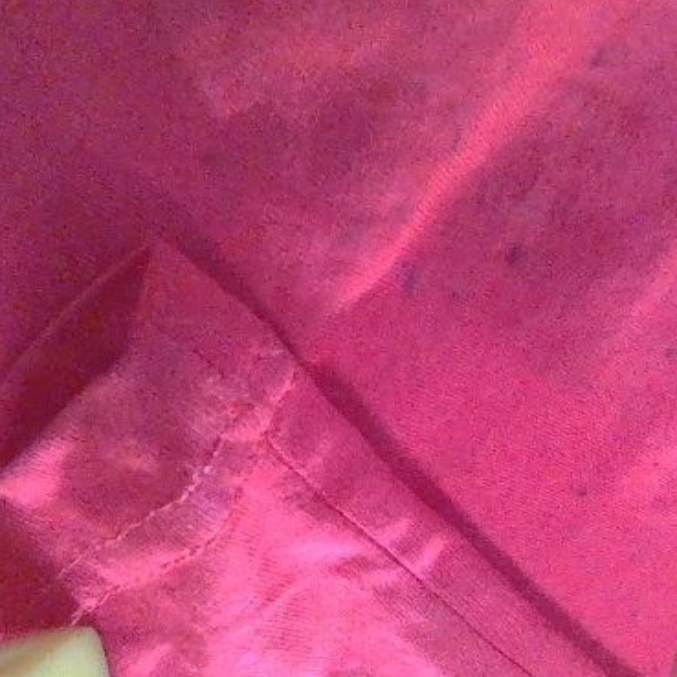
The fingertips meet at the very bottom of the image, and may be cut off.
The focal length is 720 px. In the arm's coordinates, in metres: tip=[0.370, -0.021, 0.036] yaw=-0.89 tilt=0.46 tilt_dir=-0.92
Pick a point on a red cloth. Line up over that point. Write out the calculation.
Red cloth: at (531, 345)
Going straight down, the gripper lands at: (328, 575)
Offset right in the picture: about 0.033 m
Offset up in the picture: about 0.033 m
Picture right, in the arm's axes = (cos(yaw), sin(yaw)) = (cos(-0.89), sin(-0.89)) = (0.629, -0.777)
Picture up, in the arm's axes = (-sin(yaw), cos(yaw)) = (0.777, 0.629)
Move = offset right * picture right + offset up * picture up = 0.033 * (0.629, -0.777) + 0.033 * (0.777, 0.629) = (0.046, -0.005) m
Goal = tip + move = (0.370, -0.021) + (0.046, -0.005) = (0.416, -0.026) m
Distance to move = sqrt(0.046^2 + (-0.005)^2) = 0.046 m
Already lined up (within 0.02 m)? 0.046 >= 0.02, so no
